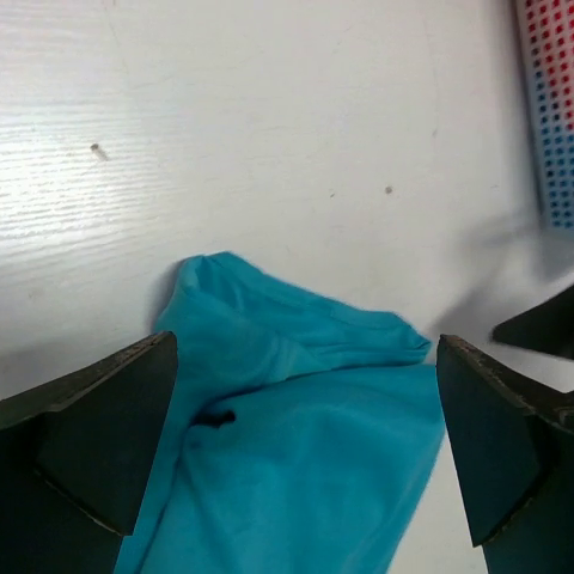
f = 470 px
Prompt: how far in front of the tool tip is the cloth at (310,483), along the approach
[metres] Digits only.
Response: 0.006

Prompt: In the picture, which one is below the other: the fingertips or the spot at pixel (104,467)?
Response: the spot at pixel (104,467)

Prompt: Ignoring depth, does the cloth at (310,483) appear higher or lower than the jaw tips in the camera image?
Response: lower

